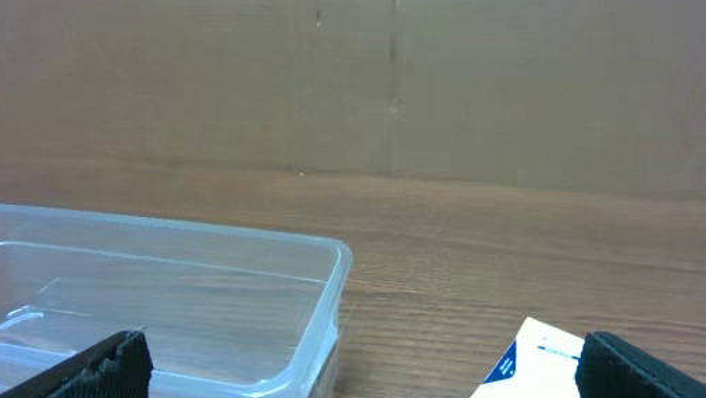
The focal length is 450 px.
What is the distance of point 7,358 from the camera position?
223 mm

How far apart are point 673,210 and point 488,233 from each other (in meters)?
0.24

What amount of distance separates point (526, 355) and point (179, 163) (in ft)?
1.97

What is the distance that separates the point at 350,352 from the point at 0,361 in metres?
0.22

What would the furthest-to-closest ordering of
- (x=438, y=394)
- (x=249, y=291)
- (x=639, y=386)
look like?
(x=249, y=291) > (x=438, y=394) > (x=639, y=386)

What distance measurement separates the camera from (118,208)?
0.58 metres

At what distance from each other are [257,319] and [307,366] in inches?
5.79

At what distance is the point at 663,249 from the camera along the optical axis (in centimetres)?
46.5

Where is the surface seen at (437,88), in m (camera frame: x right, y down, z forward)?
(0.110, -0.145, 0.587)

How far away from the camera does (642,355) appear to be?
7.8 centimetres

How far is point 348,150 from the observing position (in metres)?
0.65

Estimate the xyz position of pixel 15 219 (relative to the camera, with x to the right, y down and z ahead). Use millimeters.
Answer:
(-271, 16, 362)

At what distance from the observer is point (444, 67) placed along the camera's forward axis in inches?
22.58

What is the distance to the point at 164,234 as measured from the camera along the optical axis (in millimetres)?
338

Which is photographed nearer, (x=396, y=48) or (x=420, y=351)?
(x=420, y=351)

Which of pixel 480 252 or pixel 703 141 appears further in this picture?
pixel 703 141

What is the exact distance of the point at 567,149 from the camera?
581 millimetres

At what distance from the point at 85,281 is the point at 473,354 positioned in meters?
0.32

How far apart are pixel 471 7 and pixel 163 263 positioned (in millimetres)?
444

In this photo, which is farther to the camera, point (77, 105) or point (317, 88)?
point (77, 105)

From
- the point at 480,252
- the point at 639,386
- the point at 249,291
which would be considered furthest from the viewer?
the point at 480,252

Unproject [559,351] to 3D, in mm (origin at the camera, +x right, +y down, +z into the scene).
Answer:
(136, 100, 297)

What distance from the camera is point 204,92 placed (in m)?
0.66
